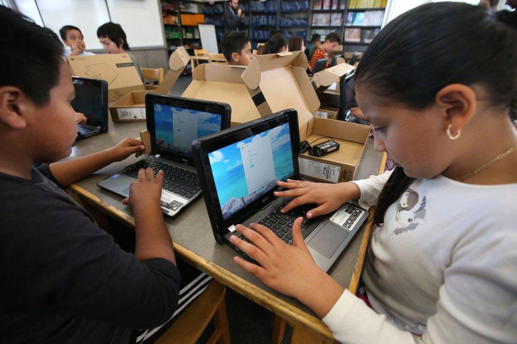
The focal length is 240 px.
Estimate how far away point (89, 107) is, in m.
1.38
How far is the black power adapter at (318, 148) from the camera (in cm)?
109.0
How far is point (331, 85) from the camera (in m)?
1.52
